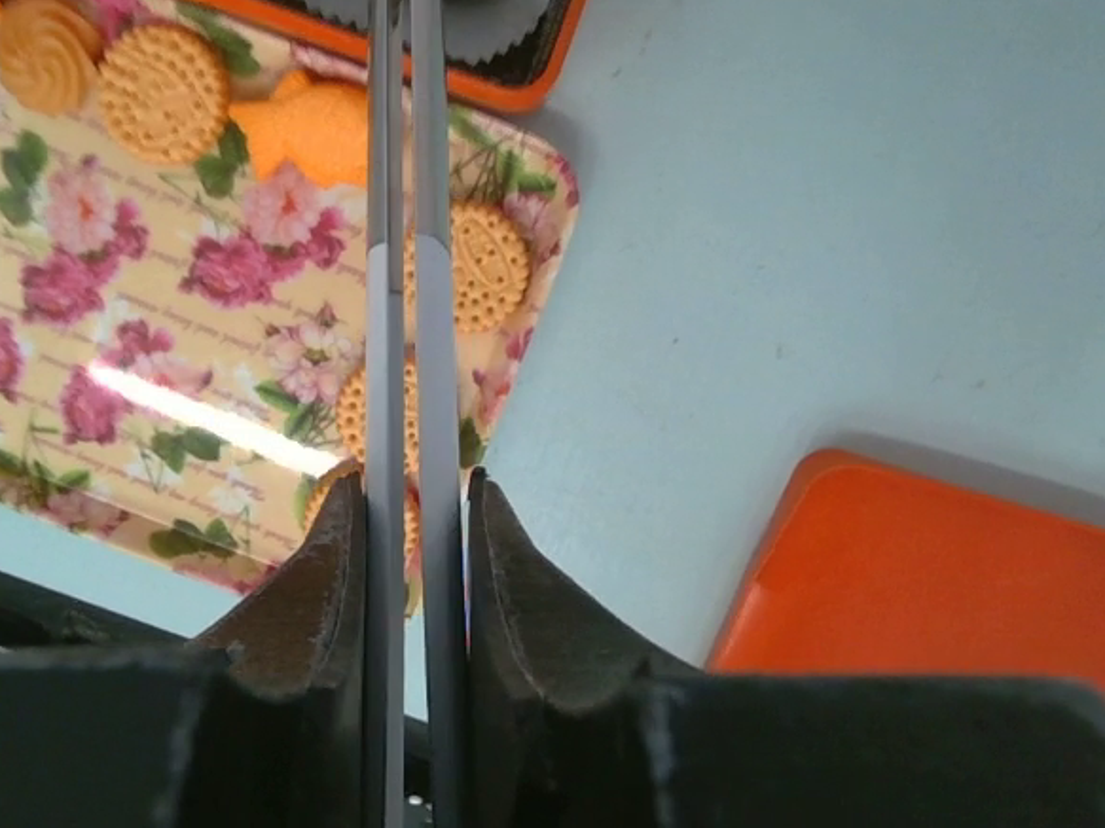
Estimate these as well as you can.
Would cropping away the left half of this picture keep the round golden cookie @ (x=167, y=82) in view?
no
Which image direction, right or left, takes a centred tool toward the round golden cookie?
left
